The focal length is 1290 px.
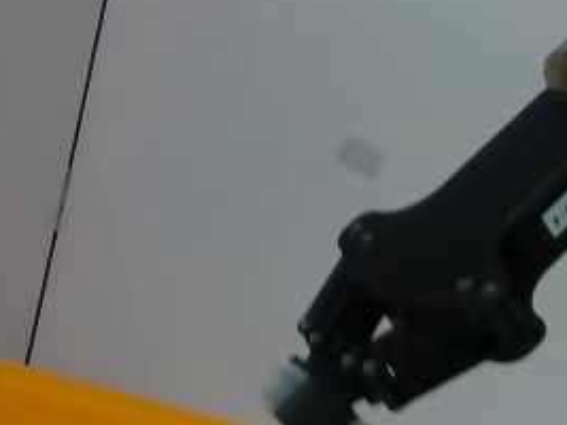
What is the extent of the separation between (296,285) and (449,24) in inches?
7.96

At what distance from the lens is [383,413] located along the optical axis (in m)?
0.858

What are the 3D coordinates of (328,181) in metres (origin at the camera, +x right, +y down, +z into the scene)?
(0.030, -0.021, 0.868)

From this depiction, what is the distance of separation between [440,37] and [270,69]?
11.8 cm

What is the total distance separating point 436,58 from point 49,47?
24.8 centimetres

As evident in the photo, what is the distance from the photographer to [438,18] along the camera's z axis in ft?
2.780

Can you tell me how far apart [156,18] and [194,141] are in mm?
89

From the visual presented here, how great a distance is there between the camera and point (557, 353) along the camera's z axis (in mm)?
826

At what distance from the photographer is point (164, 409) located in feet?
2.032

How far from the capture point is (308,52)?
2.859ft

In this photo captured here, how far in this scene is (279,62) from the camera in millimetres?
877

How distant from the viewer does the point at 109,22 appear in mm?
910

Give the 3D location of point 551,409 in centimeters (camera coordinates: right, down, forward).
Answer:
(17.3, 12.8, 82.8)

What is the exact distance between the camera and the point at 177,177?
2.942ft

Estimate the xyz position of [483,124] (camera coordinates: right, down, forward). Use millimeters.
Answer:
(130, -58, 839)

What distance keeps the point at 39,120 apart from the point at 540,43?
32.6 centimetres

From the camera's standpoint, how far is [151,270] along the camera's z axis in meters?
0.901

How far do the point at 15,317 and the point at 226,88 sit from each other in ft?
0.681
